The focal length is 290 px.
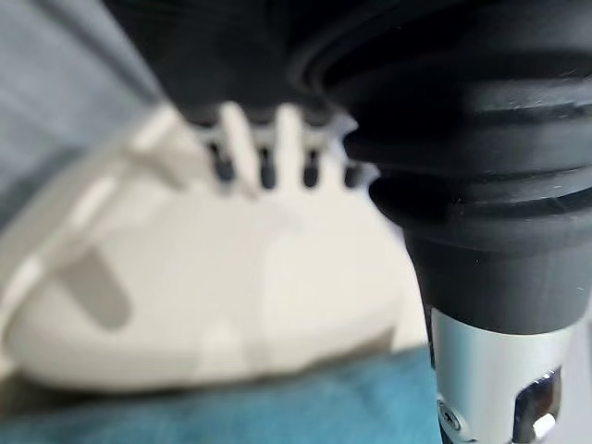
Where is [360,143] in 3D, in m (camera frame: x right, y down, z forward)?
(0.014, -0.023, 0.069)

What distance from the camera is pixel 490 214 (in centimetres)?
6.1

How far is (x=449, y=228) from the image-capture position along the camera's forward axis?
2.58 inches

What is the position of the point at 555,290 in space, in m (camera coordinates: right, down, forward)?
(0.062, 0.013, 0.072)

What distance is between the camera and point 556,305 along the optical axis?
0.243 ft

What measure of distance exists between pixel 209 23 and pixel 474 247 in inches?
2.95

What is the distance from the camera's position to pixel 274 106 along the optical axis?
89 mm

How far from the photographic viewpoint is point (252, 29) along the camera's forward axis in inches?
2.34

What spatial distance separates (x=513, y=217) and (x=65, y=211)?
0.839 feet

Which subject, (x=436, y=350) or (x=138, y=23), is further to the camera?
(x=436, y=350)

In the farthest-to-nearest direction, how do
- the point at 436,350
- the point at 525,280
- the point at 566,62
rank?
the point at 436,350
the point at 525,280
the point at 566,62

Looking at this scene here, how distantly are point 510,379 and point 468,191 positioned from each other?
0.064 metres

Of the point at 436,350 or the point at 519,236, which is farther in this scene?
the point at 436,350

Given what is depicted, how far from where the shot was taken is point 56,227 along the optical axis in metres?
0.202

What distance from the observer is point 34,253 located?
0.644 ft

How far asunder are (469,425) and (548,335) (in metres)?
0.049

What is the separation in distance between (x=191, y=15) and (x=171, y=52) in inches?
0.52

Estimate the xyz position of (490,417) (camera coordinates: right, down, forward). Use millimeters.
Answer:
(63, 60, 97)

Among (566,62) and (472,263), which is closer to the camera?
(566,62)

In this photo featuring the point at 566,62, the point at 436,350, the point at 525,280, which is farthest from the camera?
the point at 436,350

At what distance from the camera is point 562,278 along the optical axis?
70mm

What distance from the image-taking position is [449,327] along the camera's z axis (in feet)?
0.297
